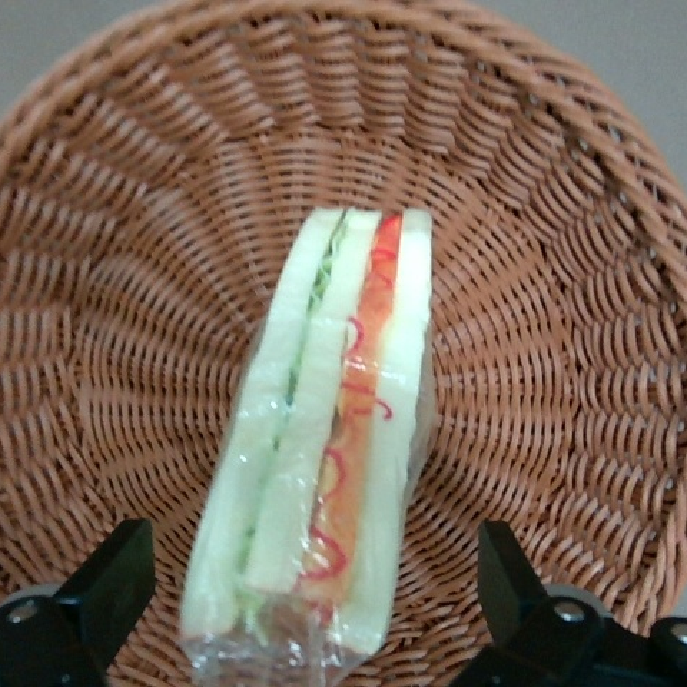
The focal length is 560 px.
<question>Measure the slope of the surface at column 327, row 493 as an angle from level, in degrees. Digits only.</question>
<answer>44</answer>
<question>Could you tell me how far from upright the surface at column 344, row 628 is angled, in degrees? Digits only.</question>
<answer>67</answer>
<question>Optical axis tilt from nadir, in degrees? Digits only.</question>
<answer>7</answer>
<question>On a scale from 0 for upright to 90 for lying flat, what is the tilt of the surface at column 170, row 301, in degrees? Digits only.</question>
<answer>85</answer>
